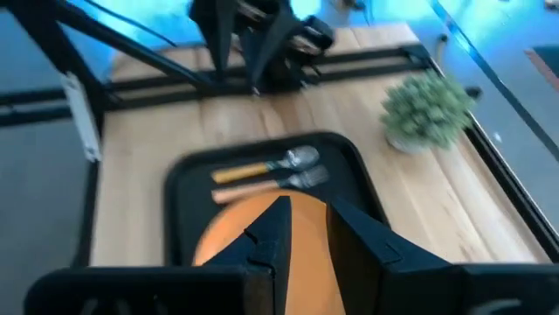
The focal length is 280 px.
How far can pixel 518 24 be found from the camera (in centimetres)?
227.1

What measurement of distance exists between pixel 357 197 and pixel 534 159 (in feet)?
5.52

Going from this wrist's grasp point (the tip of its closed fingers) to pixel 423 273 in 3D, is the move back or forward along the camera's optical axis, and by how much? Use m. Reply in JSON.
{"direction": "back", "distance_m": 0.060}

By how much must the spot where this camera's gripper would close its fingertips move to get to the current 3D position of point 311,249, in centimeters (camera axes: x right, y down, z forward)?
(3.1, 12.7, 34.0)

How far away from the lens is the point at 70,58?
463 millimetres

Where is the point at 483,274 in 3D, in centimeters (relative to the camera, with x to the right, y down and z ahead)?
(2.5, 1.5, 3.5)

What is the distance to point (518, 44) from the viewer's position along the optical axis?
84.00 inches

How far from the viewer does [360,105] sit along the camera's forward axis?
625mm

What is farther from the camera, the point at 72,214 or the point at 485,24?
the point at 485,24

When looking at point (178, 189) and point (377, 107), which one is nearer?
point (178, 189)

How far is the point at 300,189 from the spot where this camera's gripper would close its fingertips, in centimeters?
40.4

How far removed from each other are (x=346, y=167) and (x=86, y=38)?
501 mm

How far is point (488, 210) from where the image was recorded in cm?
50.8

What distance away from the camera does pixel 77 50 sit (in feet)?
1.52

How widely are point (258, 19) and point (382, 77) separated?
476 millimetres

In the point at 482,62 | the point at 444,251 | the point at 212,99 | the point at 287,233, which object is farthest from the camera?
the point at 482,62

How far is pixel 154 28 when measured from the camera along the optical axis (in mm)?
701

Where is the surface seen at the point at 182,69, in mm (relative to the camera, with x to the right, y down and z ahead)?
(-195, -169, 540)

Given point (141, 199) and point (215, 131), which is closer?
point (141, 199)

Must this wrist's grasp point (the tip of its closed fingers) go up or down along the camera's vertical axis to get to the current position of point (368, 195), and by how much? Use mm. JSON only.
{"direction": "down", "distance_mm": 47}

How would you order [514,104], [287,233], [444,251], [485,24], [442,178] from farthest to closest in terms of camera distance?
[485,24] > [514,104] > [442,178] > [444,251] > [287,233]

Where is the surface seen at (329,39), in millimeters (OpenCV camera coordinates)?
(50, -132, 317)

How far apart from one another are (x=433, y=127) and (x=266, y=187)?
0.979 ft

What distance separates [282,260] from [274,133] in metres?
0.51

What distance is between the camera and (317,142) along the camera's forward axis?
55.7 cm

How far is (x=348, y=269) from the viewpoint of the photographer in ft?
0.27

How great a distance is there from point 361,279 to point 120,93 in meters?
0.66
